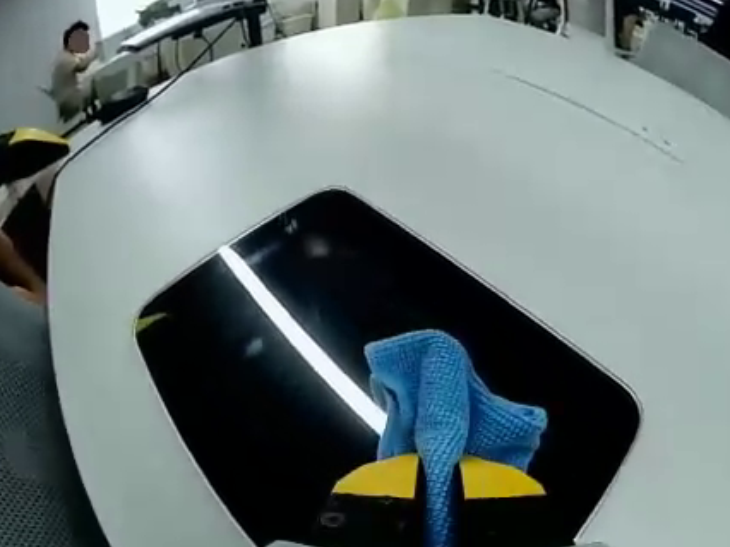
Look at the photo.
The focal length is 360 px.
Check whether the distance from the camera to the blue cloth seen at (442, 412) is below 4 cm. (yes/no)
No.
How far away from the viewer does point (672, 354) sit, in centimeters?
13.8 cm, roughly.
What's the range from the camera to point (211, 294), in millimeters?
184 mm.
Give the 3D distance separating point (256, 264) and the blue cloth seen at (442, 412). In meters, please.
I'd say 0.133 m.
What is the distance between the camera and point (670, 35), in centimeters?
53.7 cm from the camera.
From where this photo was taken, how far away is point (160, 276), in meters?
Looks like 0.202 m.
